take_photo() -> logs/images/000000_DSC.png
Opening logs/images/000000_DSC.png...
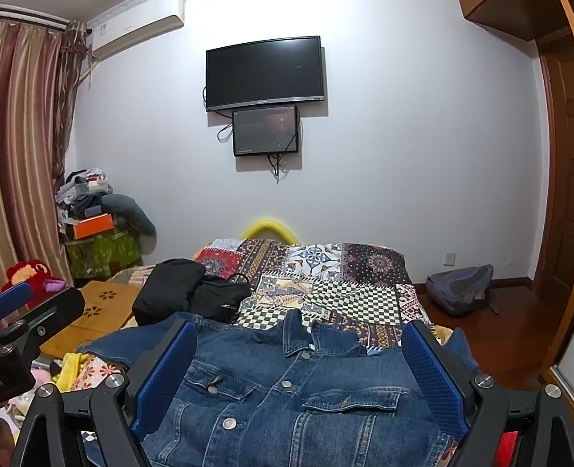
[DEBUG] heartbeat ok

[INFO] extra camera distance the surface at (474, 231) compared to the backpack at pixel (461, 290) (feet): 0.7
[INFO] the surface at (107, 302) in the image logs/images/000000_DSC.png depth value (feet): 2.8
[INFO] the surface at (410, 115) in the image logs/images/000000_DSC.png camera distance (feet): 4.7
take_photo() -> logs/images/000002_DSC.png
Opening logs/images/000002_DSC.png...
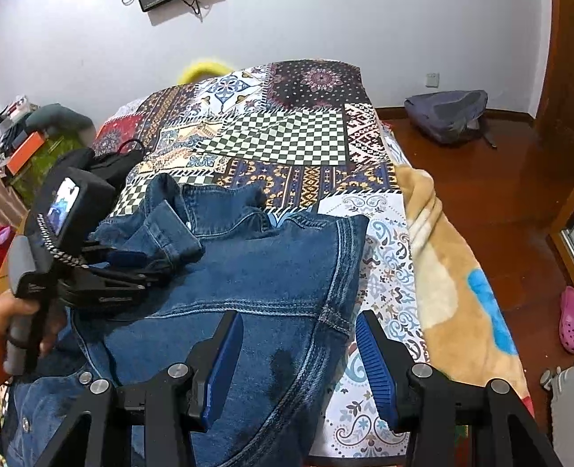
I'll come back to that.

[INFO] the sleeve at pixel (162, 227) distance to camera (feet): 1.1
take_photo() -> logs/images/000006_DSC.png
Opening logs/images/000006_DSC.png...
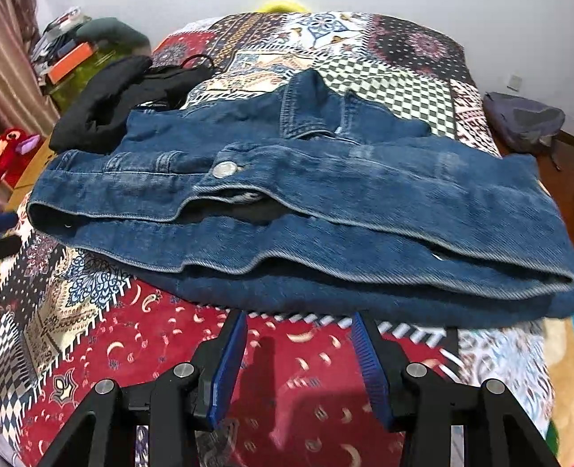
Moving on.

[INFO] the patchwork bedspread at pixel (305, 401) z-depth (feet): 0.3
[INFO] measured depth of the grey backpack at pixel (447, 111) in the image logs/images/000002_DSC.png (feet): 3.5
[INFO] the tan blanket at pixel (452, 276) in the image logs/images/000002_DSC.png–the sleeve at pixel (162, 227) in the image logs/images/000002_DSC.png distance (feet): 1.1
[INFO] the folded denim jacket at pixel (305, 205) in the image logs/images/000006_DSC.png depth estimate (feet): 0.5
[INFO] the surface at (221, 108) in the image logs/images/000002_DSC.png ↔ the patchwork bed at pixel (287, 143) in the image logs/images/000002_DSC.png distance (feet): 0.7
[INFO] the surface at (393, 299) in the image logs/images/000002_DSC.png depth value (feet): 0.7
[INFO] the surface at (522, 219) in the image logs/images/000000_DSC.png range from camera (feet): 4.9
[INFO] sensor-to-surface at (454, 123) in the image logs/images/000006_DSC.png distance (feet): 1.2
